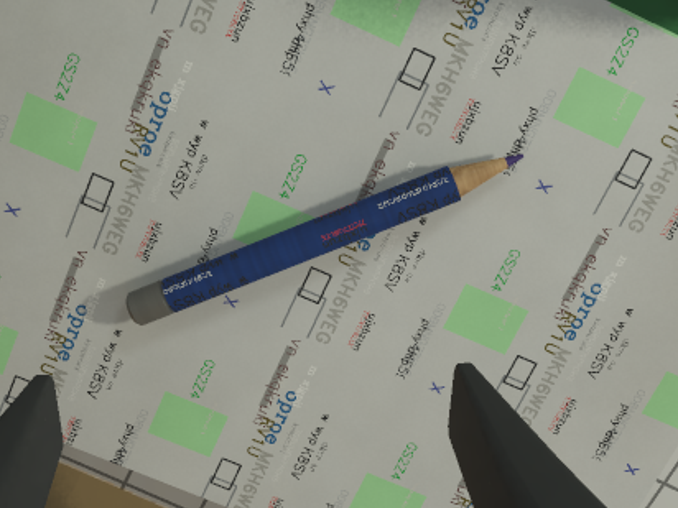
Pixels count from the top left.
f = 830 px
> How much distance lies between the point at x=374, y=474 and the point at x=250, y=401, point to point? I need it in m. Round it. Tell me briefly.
It comes to 0.04 meters.
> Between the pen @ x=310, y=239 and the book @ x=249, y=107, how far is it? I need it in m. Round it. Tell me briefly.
Looks like 0.04 meters.
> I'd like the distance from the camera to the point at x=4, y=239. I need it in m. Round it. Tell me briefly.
The camera is 0.22 meters from the point at x=4, y=239.
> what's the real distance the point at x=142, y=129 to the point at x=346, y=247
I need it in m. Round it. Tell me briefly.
Looks like 0.06 meters.
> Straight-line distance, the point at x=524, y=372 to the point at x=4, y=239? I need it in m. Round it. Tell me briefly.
Roughly 0.15 meters in a straight line.
